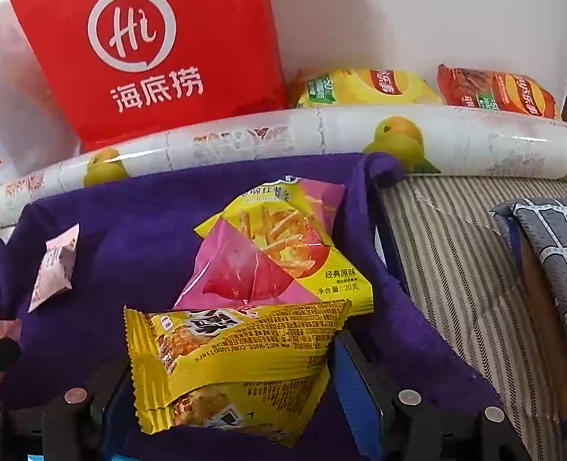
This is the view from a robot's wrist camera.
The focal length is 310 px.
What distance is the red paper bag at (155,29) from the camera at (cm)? 20.4 centimetres
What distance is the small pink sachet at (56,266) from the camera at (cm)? 20.0 centimetres
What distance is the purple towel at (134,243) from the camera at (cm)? 23.4 centimetres
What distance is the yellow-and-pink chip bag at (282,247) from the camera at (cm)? 16.7 centimetres
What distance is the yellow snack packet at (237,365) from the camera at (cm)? 8.3 centimetres
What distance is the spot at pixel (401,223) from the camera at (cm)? 22.9 centimetres
